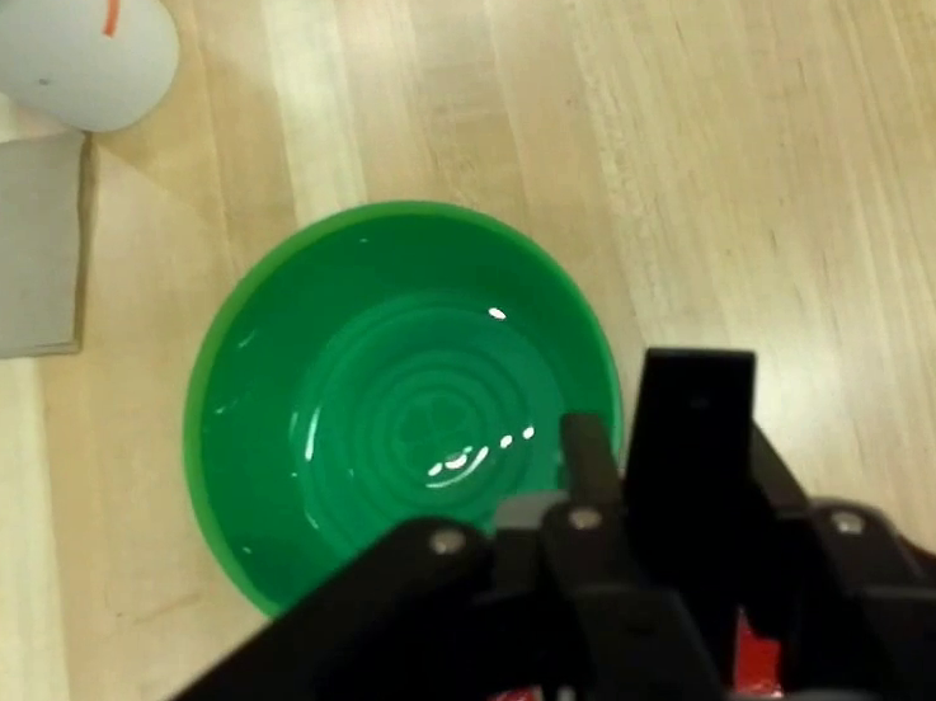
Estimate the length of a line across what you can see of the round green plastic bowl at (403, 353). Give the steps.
Physical size ≈ 12.0 cm
Edges: (185, 463), (586, 301)
Size in the image = √((586 - 185)² + (463 - 301)²) = 432 px
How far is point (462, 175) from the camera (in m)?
0.319
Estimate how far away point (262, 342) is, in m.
0.274
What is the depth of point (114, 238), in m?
0.346
